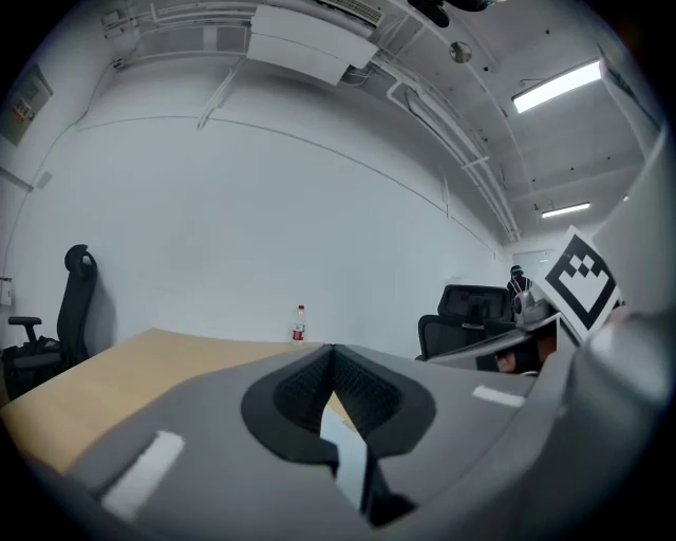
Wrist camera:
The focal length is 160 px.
Prompt: Is the spot at pixel (355, 173) less than 50 cm out from the lens? Write 1 for yes and 0 for no.
Response: 0

Prompt: How long would a straight line from the spot at pixel (212, 362) to the spot at pixel (276, 290) be?
Response: 48 cm

Prompt: How much farther from the viewer is the spot at pixel (297, 319) than the spot at pixel (212, 362)?
Response: 38 cm

Prompt: Quick one: the spot at pixel (448, 218) or the spot at pixel (238, 181), which is farther out from the camera?
Response: the spot at pixel (448, 218)

Prompt: How far does the camera sit from the spot at pixel (273, 317)?
Response: 83 cm

Prompt: Judge whether the spot at pixel (276, 290) lies more than 100 cm away from the camera. Write 1 for yes and 0 for no.
Response: 0

